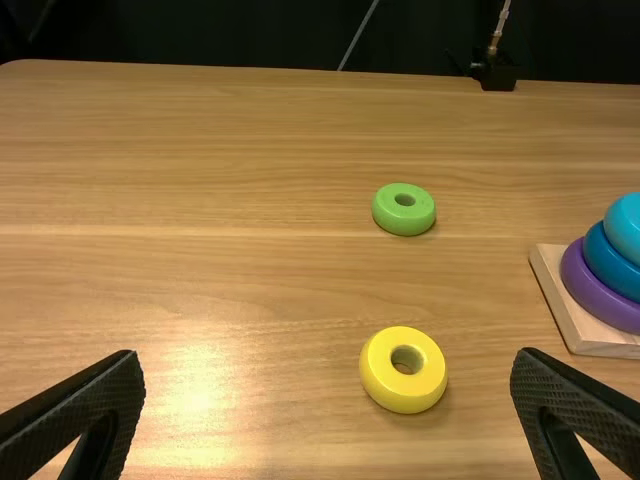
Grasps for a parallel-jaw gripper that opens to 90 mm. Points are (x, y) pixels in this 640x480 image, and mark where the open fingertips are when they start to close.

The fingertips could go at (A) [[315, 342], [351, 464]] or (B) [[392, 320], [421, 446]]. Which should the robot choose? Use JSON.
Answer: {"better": "B", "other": "misses"}

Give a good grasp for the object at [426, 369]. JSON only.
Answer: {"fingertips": [[343, 350], [459, 404]]}

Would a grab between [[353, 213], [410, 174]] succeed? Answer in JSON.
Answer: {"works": false, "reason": "slips"}

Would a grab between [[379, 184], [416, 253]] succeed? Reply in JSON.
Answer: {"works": true}

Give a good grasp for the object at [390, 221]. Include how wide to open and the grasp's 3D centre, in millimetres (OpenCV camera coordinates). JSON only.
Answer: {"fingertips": [[359, 205], [446, 225]], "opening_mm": 73, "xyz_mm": [66, -19, 327]}

